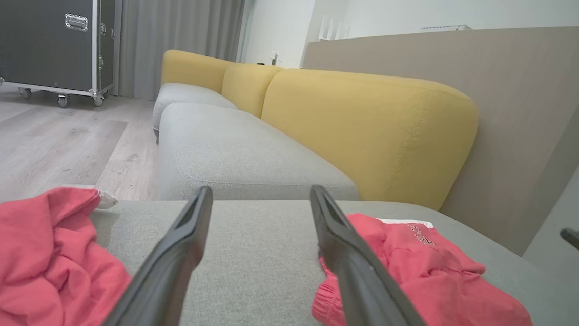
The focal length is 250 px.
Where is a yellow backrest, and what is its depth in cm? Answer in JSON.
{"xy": [390, 126], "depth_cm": 74.0}
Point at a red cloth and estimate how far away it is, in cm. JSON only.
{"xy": [25, 256], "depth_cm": 18.4}
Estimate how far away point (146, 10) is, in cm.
278.3
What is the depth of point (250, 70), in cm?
187.8
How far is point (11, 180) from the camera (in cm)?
94.7
